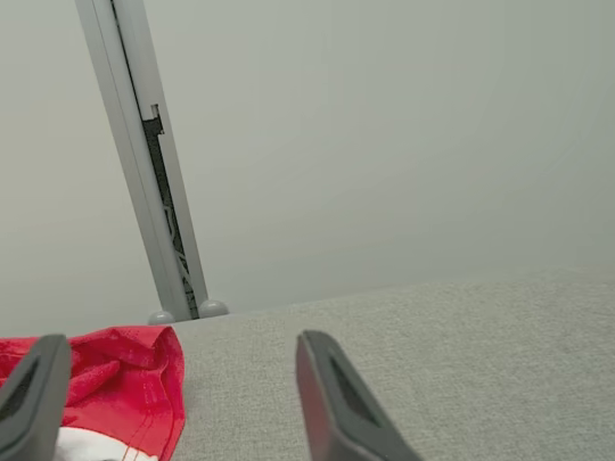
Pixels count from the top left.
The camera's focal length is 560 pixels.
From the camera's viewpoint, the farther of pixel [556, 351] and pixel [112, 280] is pixel [112, 280].
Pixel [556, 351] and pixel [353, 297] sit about 14.1 cm from each other.
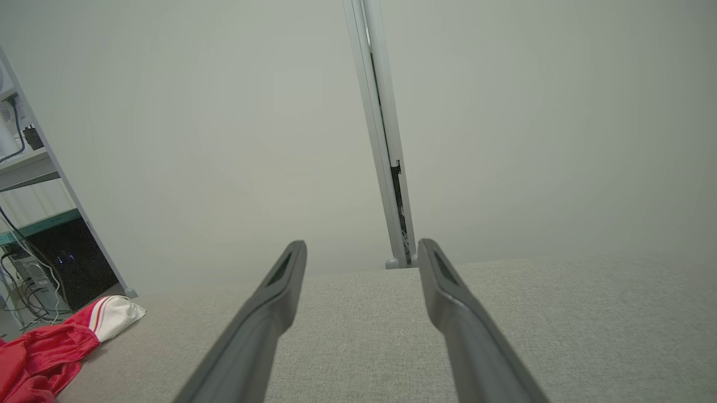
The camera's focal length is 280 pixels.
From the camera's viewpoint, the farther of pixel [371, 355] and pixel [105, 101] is pixel [105, 101].
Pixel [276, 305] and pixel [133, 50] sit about 88.9 cm from each other.
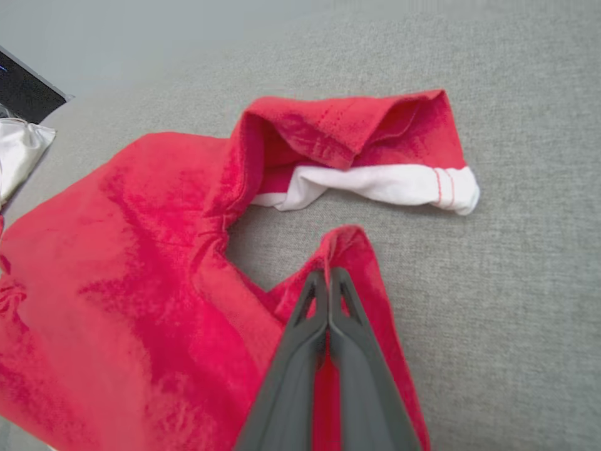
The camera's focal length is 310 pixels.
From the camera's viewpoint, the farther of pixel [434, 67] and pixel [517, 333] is pixel [434, 67].
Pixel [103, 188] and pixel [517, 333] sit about 21.4 cm from each other.
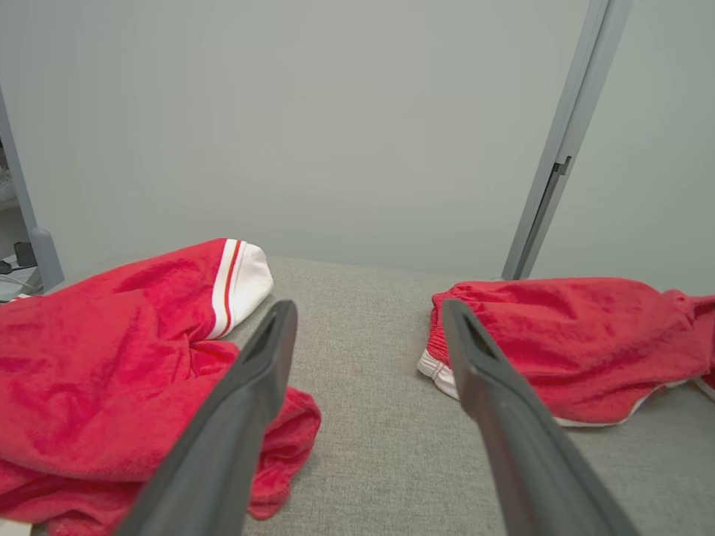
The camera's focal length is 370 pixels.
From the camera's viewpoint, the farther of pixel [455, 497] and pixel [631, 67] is pixel [631, 67].
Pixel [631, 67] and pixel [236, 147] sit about 69.5 cm from each other.
